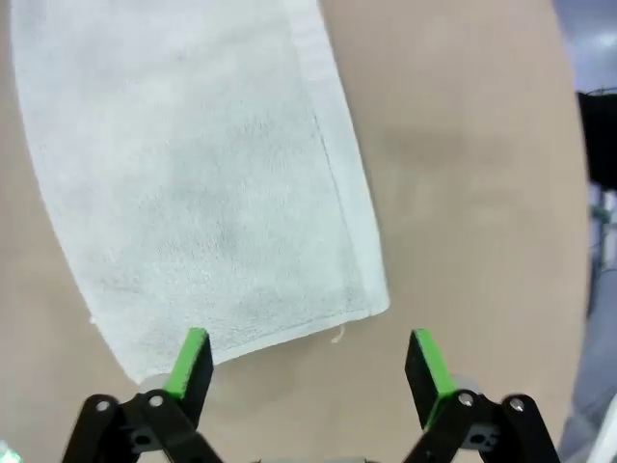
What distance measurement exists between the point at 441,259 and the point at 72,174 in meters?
0.22

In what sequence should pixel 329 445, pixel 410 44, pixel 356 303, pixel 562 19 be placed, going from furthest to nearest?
pixel 562 19, pixel 329 445, pixel 356 303, pixel 410 44

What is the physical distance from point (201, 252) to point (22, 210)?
121 millimetres

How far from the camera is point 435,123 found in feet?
0.59

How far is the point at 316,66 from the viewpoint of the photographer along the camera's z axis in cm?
16.3

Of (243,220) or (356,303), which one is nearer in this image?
(243,220)

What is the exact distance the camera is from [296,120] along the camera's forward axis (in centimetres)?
17.0

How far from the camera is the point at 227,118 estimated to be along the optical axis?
165mm

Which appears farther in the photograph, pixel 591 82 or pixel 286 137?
pixel 591 82

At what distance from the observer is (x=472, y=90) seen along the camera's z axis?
0.582 feet

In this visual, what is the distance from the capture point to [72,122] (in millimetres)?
152

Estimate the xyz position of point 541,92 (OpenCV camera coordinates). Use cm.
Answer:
(15.5, -9.9, 18.3)

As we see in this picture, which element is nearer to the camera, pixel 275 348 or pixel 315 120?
pixel 315 120

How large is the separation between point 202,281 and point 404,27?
181mm

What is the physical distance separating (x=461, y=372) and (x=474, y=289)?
0.07m

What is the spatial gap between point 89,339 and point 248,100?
0.18 metres

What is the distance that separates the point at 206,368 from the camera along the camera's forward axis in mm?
117

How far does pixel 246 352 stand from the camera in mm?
204

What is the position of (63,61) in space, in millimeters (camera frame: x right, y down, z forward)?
(-137, -99, 141)

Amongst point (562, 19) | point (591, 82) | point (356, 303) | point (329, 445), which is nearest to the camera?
point (356, 303)

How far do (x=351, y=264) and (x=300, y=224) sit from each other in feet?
0.12

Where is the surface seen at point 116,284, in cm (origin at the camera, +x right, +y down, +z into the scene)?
(-11.3, 2.6, 18.1)

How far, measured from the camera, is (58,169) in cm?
15.8
